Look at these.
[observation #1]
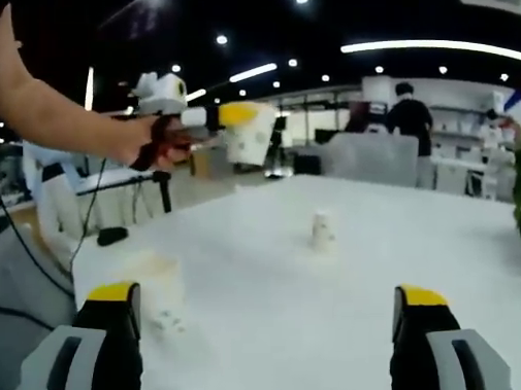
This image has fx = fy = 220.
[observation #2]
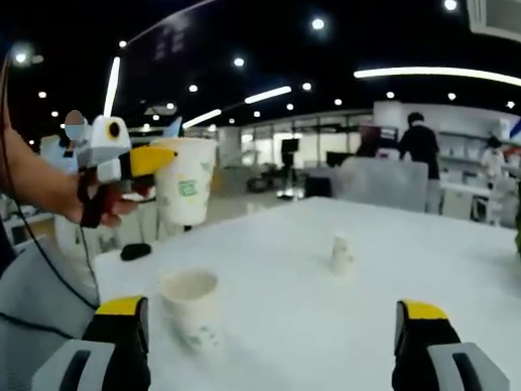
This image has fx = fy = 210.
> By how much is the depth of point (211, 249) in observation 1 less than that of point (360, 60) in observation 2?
2.46 m
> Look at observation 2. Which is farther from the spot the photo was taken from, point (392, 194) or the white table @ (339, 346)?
point (392, 194)
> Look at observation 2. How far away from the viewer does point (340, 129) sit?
5.59 m
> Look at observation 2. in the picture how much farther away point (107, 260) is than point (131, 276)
0.07 m
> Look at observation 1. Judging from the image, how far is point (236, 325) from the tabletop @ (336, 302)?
0.15 m
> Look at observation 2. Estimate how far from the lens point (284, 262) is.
0.49 m
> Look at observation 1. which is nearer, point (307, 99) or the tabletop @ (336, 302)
the tabletop @ (336, 302)
